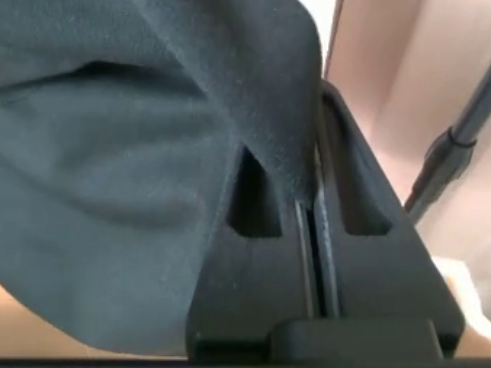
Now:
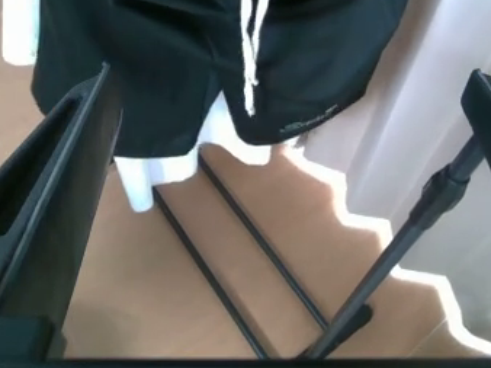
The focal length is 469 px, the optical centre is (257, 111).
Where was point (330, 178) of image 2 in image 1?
hidden
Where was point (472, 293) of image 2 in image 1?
out of view
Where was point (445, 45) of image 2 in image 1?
[447, 13]
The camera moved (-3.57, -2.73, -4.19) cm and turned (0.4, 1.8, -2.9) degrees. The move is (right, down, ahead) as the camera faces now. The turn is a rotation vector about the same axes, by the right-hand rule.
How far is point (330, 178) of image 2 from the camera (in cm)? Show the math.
Same point in image 1: hidden, so can't triangulate
Estimated depth: about 135.9 cm
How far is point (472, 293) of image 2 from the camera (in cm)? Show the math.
Same point in image 1: out of view, so can't triangulate
Estimated depth: about 121.1 cm
